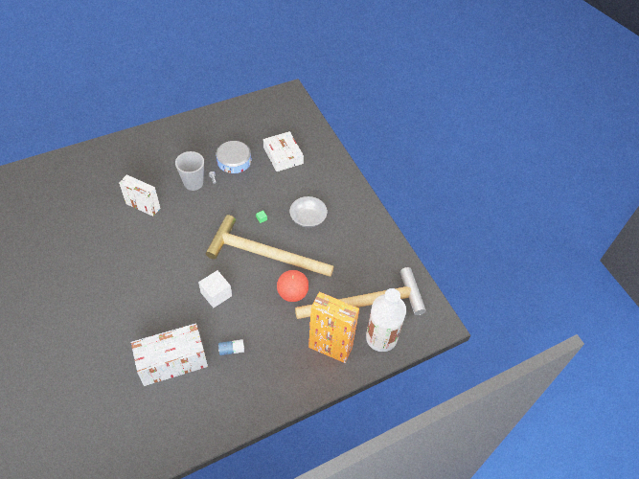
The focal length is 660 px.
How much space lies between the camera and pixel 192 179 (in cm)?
158.5

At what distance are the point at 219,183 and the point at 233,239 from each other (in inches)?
7.46

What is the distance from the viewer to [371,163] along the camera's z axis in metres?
2.767

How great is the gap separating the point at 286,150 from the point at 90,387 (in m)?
0.717

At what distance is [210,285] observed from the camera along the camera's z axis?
142.4cm

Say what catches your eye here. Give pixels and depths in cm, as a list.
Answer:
- block (215,288): 142.1 cm
- box (332,327): 128.2 cm
- hammer (261,249): 151.1 cm
- bowl (308,212): 160.0 cm

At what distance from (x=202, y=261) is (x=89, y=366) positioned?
32.5cm

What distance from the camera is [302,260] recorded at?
1.497 metres

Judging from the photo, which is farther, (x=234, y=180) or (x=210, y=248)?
(x=234, y=180)

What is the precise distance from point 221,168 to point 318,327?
0.550m

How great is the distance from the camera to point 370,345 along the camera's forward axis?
140.6 centimetres

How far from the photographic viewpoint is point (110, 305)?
144.5 centimetres

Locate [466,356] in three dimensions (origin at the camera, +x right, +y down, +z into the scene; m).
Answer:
(0.511, 0.409, 2.282)

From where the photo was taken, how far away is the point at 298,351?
1.398 m

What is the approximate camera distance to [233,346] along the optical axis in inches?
54.03

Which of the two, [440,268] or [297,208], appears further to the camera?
[440,268]

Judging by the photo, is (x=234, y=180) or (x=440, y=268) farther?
(x=440, y=268)

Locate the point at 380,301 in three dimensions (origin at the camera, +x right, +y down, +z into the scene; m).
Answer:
(0.121, 0.122, 1.300)
